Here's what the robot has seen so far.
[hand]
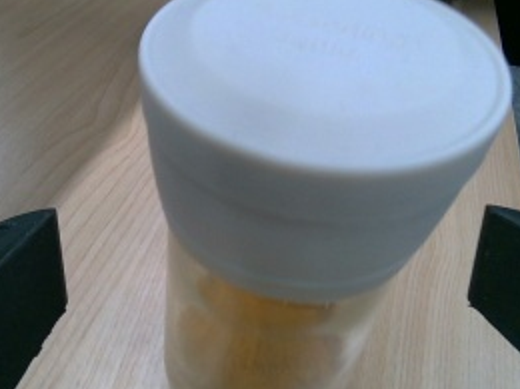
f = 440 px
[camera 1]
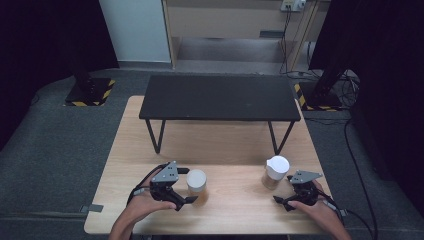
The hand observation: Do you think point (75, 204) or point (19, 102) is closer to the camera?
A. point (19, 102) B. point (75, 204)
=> B. point (75, 204)
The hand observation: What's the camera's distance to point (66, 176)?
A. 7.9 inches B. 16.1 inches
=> A. 7.9 inches
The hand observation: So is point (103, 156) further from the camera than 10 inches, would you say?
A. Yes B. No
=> B. No
